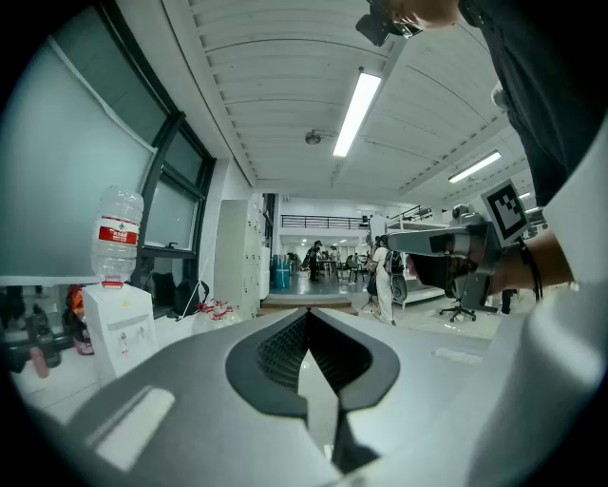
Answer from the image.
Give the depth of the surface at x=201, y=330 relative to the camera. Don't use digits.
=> One hundred six centimetres
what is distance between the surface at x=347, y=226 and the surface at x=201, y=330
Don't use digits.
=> Four hundred centimetres
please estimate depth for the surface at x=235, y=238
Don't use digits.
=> One hundred seventy-one centimetres
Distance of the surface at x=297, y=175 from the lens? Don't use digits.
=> Two hundred eighty-nine centimetres
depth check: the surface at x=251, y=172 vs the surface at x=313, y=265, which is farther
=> The surface at x=313, y=265
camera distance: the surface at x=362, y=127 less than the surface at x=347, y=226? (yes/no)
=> Yes
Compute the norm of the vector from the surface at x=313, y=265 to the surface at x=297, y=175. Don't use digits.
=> Two hundred thirty centimetres
